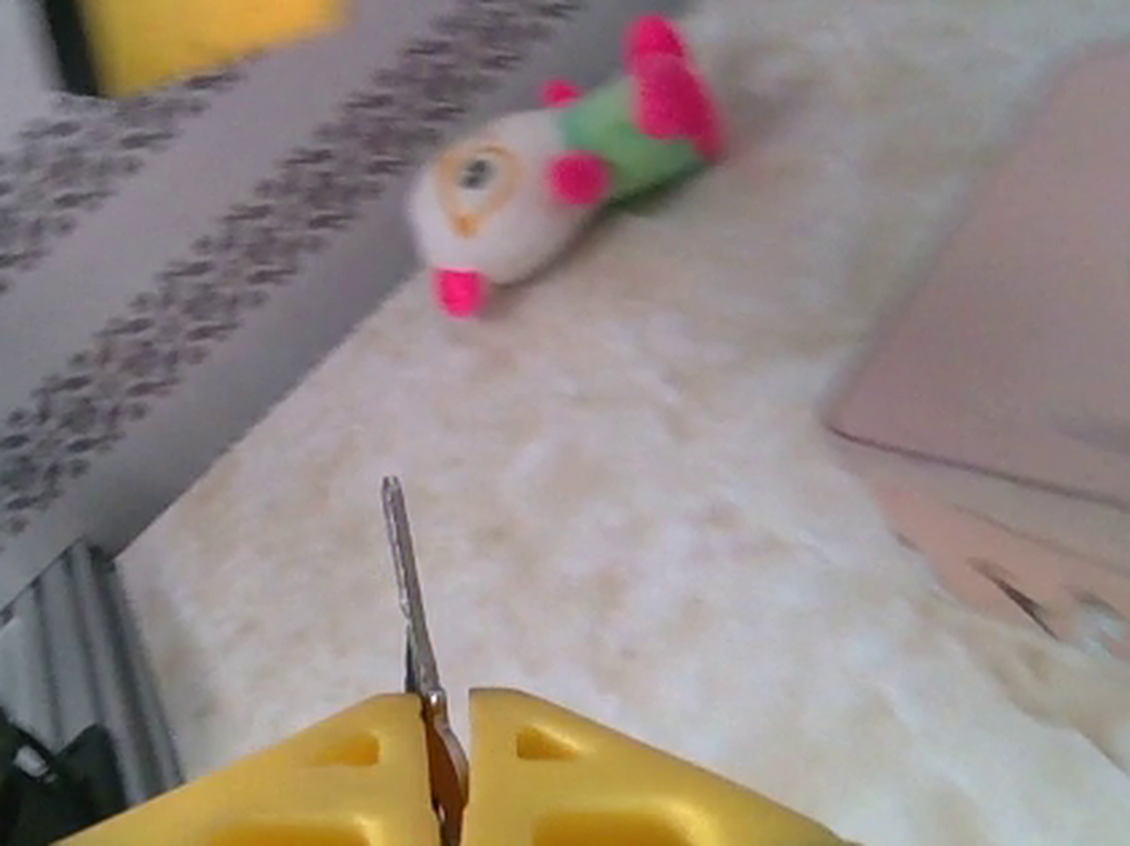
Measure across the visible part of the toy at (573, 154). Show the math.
Physical size ≈ 18.7 cm
Edges: (421, 253), (698, 75)
Apparent size = √((698 - 421)² + (253 - 75)²) = 329 px
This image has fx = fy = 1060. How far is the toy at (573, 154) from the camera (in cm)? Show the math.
Distance from the camera = focal length × physical size / apparent size = 1060 × 18.7 / 329 = 60.2 cm
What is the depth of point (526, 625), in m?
0.451
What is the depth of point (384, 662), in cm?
48.8
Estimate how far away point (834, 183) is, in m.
0.532
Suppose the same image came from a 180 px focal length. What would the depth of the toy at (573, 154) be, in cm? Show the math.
Distance from the camera = focal length × physical size / apparent size = 180 × 18.7 / 329 = 10.2 cm
